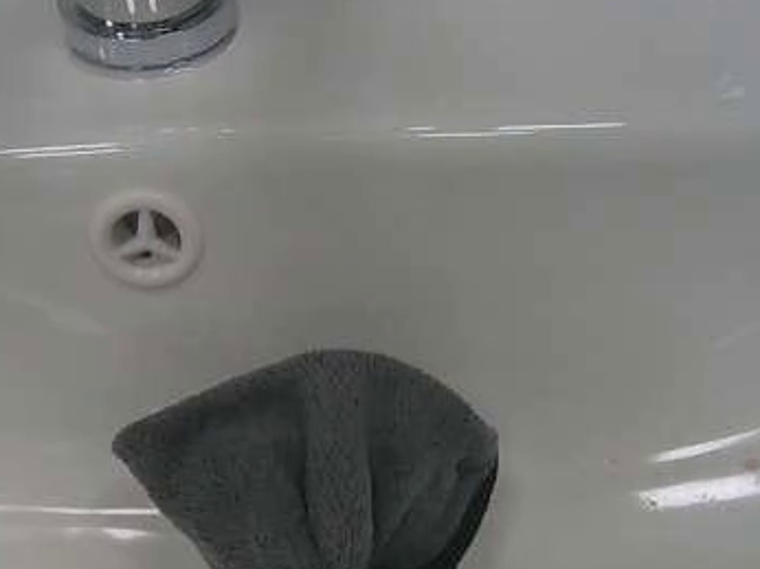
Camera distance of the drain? 8.3in
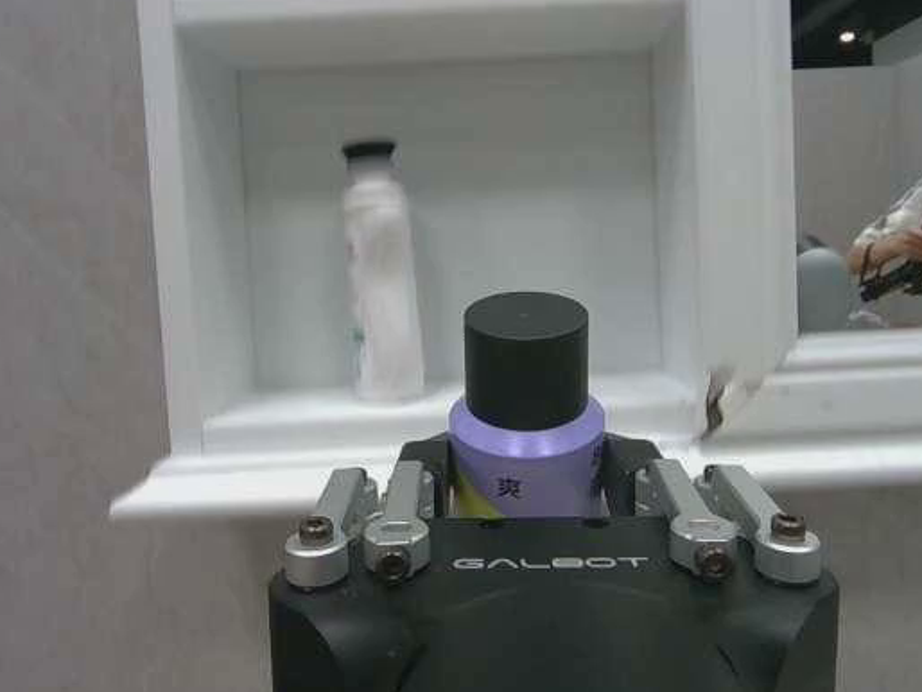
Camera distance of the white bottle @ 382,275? 15.4in
